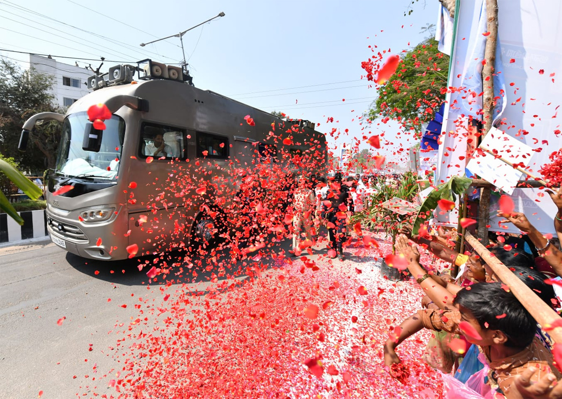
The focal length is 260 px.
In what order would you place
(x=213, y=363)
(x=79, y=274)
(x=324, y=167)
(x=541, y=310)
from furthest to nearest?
(x=324, y=167)
(x=79, y=274)
(x=213, y=363)
(x=541, y=310)

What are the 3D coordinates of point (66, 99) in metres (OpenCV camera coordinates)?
(-25.81, -12.05, 31.14)

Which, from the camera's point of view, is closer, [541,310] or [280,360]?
[541,310]

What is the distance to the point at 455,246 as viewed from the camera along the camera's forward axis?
2.79m

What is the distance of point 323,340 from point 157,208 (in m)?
3.65

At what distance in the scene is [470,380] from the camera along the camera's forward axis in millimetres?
1675

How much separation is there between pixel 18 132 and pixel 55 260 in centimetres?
1274

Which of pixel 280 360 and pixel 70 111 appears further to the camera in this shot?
pixel 70 111

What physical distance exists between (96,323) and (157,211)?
2.01 m

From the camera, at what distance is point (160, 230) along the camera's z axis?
4906 millimetres

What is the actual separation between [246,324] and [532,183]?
3.10 m

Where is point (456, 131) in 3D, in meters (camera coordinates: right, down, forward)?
(1.57, -0.60, 2.32)

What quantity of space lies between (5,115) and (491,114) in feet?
64.7

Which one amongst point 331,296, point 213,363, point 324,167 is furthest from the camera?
point 324,167

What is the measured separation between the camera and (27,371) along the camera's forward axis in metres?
2.57

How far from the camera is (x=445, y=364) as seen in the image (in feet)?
6.81

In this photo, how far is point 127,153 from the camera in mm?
4387

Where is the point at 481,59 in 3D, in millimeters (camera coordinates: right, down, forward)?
(1686, -1172, 2176)

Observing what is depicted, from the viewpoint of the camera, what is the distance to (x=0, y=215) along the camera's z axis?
686 centimetres

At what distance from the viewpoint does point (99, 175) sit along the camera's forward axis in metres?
4.37

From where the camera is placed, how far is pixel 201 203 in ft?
18.4

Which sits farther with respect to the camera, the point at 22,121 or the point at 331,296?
the point at 22,121

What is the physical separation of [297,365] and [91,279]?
13.5 feet
